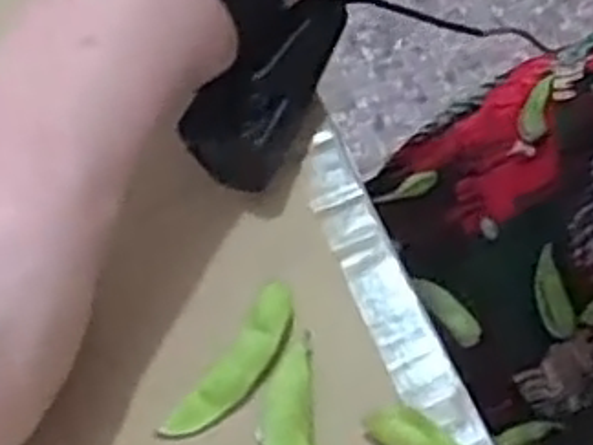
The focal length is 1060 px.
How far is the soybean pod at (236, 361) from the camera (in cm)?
32.3
